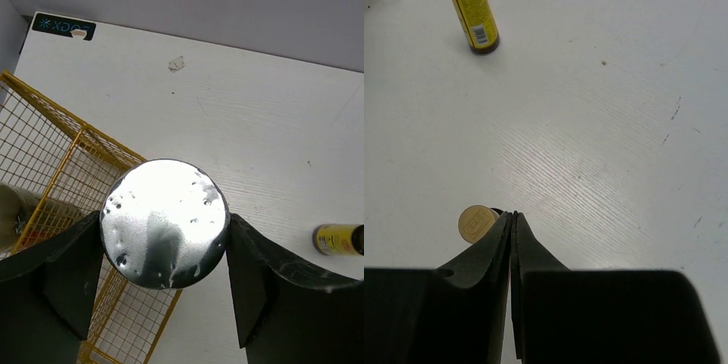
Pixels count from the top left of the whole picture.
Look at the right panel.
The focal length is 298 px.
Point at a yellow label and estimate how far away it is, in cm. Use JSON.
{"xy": [477, 26], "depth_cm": 36.2}
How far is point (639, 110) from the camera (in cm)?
37.2
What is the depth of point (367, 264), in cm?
37.0
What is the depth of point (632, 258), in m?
0.338
